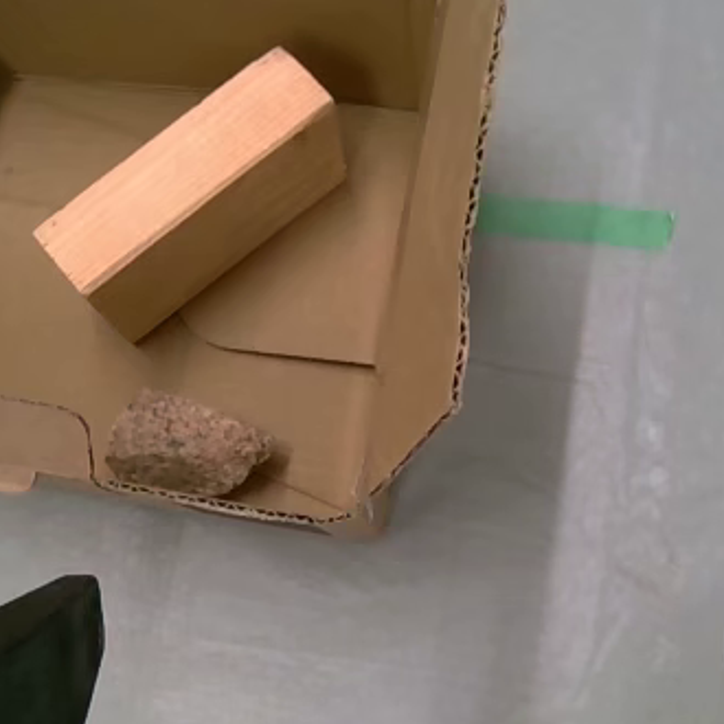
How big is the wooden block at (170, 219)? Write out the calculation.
True size: about 12.4 cm
Endpoints: (79, 290), (329, 97)
Size in the image = sqrt((329 - 79)^2 + (290 - 97)^2) = 316 px
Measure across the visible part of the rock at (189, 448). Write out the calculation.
True size: about 6.2 cm
Endpoints: (112, 429), (255, 465)
Size in the image = sqrt((255 - 112)^2 + (465 - 429)^2) = 147 px
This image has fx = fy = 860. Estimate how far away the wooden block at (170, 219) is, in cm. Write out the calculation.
Depth = focal length * true size / size in the image = 860 * 12.4 / 316 = 33.7 cm
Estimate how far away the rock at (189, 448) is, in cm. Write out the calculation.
Depth = focal length * true size / size in the image = 860 * 6.2 / 147 = 36.3 cm
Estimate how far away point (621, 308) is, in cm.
37.3
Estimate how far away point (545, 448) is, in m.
0.36
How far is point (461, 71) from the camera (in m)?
0.23
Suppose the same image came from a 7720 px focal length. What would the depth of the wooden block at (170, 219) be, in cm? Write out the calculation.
Depth = focal length * true size / size in the image = 7720 * 12.4 / 316 = 302.9 cm
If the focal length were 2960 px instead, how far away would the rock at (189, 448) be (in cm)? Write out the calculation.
Depth = focal length * true size / size in the image = 2960 * 6.2 / 147 = 124.8 cm
